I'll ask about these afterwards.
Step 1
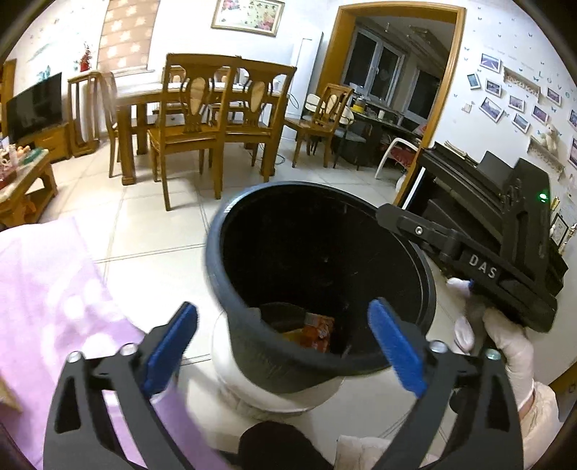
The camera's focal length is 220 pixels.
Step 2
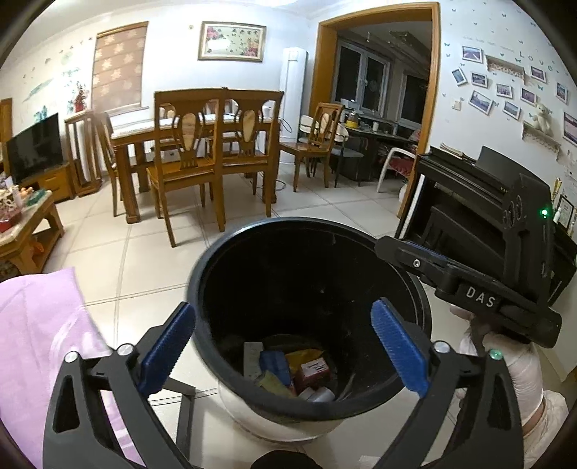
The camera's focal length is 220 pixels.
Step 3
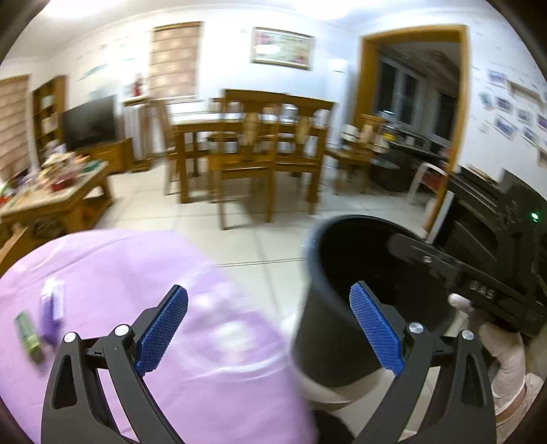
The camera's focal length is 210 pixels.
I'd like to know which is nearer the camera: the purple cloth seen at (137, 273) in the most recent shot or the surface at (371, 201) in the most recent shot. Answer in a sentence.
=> It looks like the purple cloth seen at (137, 273) in the most recent shot is nearer.
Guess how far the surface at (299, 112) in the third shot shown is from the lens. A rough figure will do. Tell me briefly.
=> The depth is 54 in.
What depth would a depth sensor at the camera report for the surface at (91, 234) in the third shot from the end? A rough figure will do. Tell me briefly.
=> Approximately 41 in.
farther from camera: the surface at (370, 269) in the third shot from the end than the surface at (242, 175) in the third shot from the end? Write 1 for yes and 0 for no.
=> 0
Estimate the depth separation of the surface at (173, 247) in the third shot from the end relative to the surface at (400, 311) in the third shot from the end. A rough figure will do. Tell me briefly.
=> About 35 in further away.
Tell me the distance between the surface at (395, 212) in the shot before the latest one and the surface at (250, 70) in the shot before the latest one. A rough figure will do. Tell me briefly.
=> That's roughly 114 in.
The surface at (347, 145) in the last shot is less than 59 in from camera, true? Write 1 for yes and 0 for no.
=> 0
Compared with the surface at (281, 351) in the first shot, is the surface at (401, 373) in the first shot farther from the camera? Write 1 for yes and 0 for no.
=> 0
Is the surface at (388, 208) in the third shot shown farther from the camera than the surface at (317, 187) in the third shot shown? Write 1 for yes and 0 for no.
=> 1
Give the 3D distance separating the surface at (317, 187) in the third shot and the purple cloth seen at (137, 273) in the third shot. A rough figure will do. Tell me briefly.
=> My estimate is 74 in.
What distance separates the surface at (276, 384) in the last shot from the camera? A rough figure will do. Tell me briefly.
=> I'd say 6 in.
